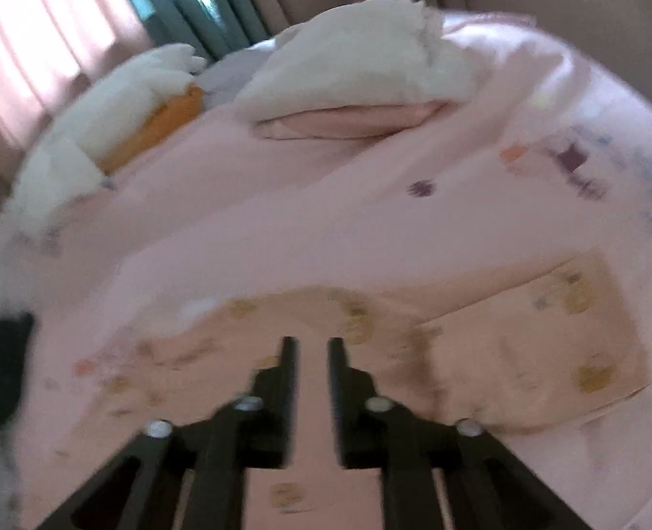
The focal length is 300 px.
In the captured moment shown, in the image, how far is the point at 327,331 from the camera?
0.213 m

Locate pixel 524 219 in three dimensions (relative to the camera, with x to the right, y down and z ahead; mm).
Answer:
(175, -40, 216)

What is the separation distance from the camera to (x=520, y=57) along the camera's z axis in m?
0.307

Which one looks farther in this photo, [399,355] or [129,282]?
[129,282]

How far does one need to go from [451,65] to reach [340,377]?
1.075ft

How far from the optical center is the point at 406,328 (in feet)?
0.646

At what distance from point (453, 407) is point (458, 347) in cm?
4.0

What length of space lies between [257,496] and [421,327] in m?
0.163

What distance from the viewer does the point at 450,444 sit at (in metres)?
0.062

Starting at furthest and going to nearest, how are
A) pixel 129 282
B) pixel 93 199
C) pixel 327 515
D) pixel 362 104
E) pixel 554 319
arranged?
pixel 93 199 > pixel 129 282 > pixel 362 104 > pixel 554 319 > pixel 327 515

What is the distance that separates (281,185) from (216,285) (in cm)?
13.7

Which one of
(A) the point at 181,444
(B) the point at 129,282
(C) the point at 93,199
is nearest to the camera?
(A) the point at 181,444

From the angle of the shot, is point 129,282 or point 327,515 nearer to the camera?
point 327,515

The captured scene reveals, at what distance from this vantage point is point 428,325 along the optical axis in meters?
0.194

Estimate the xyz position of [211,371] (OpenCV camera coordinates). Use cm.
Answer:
(-9.5, 8.8, 22.2)

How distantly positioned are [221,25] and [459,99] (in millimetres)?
958

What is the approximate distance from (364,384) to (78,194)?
57.6 centimetres

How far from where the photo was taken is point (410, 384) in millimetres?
172

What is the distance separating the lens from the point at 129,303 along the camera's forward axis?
0.312 m

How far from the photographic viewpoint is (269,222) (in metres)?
0.297

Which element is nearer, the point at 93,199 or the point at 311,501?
the point at 311,501

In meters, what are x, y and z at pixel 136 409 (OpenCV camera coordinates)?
(-0.180, 0.138, 0.216)

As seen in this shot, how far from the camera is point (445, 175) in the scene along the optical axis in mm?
271
